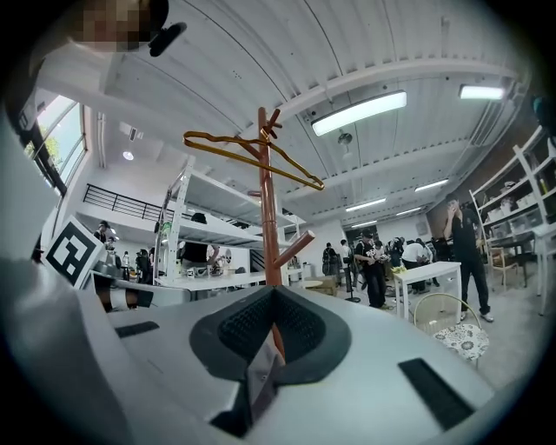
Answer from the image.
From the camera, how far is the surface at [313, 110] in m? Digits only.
1.41
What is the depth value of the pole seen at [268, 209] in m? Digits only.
0.29
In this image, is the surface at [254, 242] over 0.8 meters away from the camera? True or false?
True.
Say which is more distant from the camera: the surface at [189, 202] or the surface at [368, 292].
surface at [368, 292]
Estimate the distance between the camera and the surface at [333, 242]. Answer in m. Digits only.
5.39
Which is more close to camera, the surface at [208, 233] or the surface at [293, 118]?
surface at [208, 233]
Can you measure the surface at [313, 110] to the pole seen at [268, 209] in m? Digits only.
1.88
